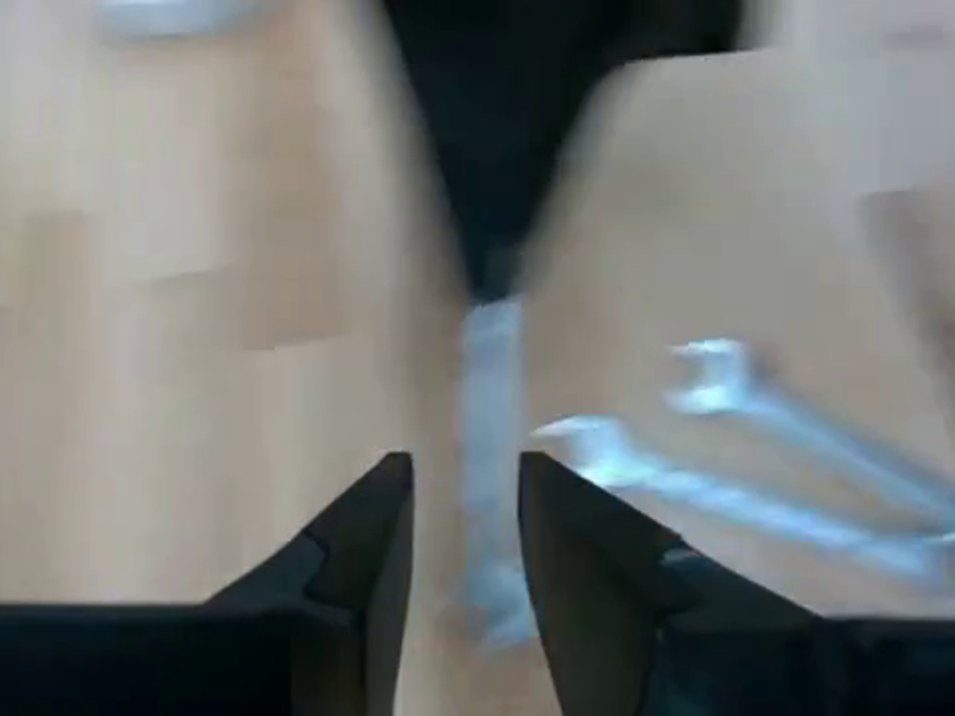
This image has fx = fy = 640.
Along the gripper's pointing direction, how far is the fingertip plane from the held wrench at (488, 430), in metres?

0.095

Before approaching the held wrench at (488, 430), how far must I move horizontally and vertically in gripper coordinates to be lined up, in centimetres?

1.7 right, then 4.0 down

